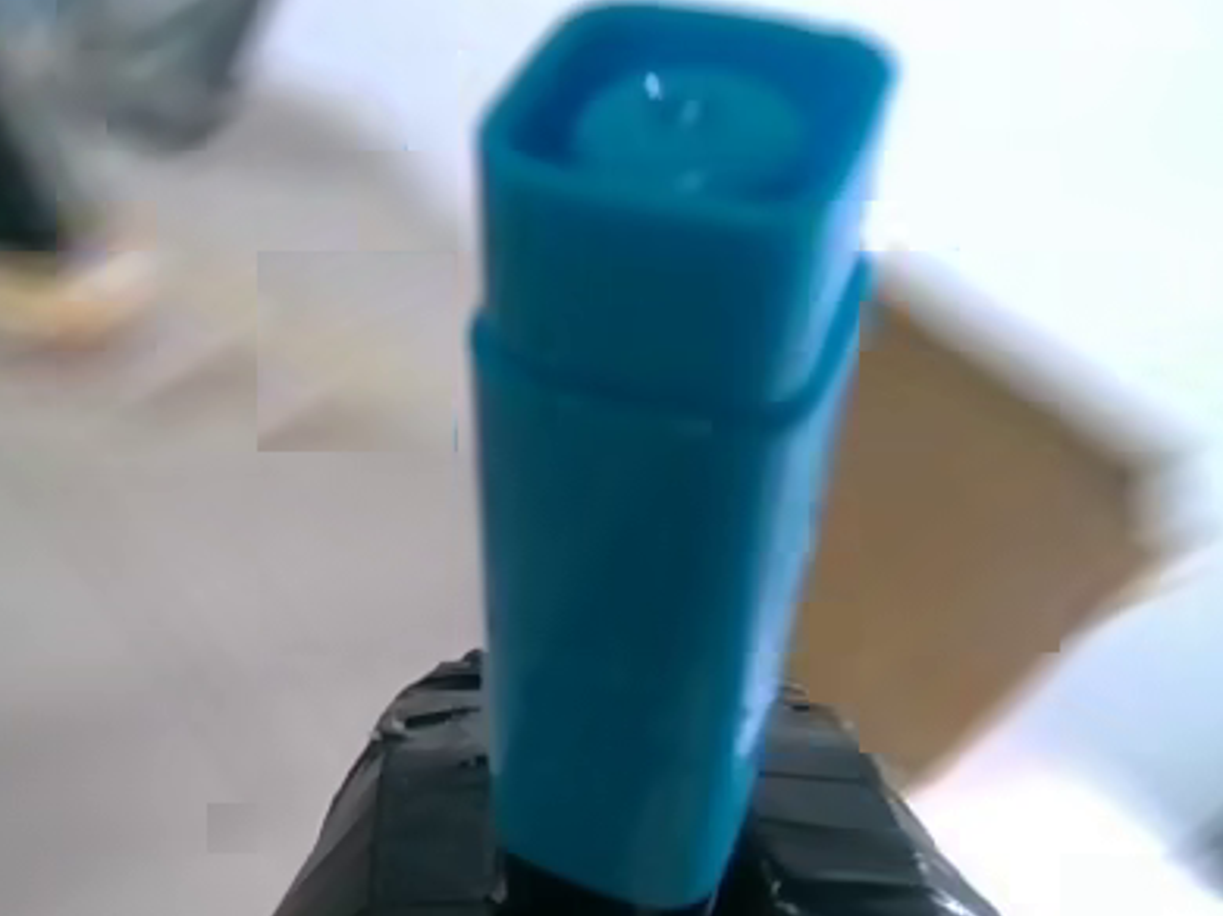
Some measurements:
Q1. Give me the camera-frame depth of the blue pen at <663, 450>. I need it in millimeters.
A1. About 52 millimeters

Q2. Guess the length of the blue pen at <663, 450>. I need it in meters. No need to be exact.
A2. About 0.04 meters

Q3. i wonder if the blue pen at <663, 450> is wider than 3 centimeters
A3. Nope

